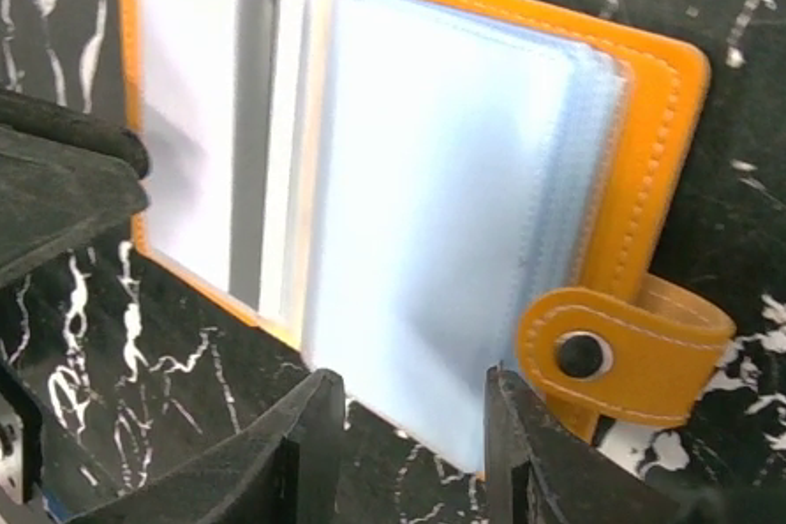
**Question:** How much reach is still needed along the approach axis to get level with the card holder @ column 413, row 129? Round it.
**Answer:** 0.04 m

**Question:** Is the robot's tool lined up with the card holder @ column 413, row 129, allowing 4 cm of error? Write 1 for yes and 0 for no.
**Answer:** 1

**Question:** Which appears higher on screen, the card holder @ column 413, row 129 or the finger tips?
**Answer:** the card holder @ column 413, row 129

